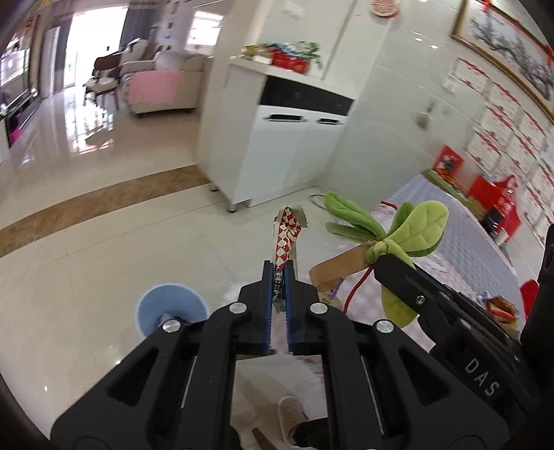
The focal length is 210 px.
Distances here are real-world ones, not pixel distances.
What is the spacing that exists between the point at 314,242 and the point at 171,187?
1007mm

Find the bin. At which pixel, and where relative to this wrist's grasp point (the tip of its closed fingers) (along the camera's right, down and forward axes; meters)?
(171, 308), offset (-0.405, 0.324, 0.546)

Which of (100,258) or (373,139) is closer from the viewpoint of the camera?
(100,258)

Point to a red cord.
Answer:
(359, 282)

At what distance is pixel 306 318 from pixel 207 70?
2724 millimetres

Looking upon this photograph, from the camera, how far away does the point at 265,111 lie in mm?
914

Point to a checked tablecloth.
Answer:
[484, 249]

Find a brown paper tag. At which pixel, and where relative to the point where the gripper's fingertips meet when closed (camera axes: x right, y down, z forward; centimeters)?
(337, 268), offset (4.0, 0.2, 0.7)

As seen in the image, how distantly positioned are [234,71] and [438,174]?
1.268 metres

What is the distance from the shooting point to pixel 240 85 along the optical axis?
2.950ft

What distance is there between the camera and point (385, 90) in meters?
1.195

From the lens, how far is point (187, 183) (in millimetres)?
1375

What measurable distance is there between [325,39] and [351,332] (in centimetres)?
174.3

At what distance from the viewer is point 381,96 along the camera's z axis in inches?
48.59

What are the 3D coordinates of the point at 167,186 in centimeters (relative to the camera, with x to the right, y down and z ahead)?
(-75.1, -18.5, 129.0)

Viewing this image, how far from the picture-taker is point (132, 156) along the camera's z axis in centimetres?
139.9

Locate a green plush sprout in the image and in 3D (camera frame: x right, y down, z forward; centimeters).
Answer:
(412, 228), at (8.9, 1.0, 12.3)

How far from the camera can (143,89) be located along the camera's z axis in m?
1.679

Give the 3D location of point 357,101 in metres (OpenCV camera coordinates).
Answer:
(0.587, -0.841, 1.374)

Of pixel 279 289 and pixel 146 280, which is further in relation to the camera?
pixel 146 280

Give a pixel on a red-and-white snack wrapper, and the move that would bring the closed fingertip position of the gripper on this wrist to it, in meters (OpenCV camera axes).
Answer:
[285,239], offset (0.005, -0.018, 0.004)

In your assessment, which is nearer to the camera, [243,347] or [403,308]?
[243,347]

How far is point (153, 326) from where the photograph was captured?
23.58 inches
